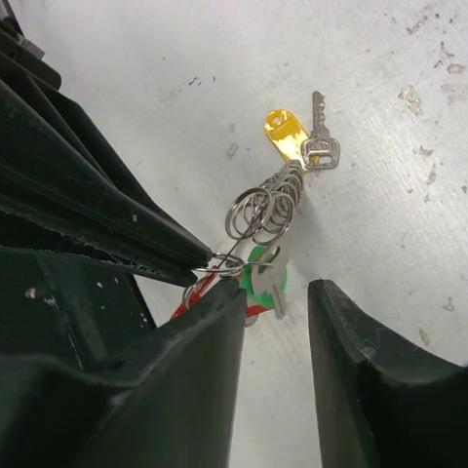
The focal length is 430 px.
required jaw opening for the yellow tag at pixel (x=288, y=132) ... 23 mm
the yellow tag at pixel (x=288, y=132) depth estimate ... 285 mm
